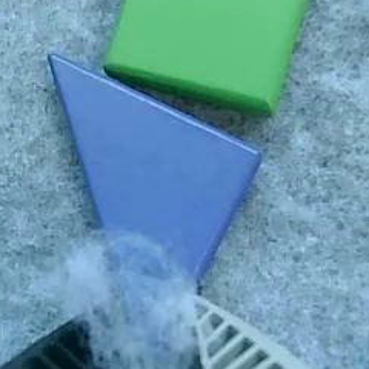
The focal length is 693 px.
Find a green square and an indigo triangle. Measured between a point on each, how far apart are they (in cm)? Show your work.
Green square: at (217, 5), depth ≈ 13.3 cm
Indigo triangle: at (157, 168), depth ≈ 13.0 cm
Difference across the image ≈ 3.3 cm
Depth difference = 13.3 - 13.0 = 0.3 cm
Distance = √(difference across the image² + depth difference²) = √(3.3² + 0.3²) = 3.3 cm
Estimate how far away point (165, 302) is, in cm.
11.7
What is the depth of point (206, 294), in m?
0.135
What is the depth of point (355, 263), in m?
0.133
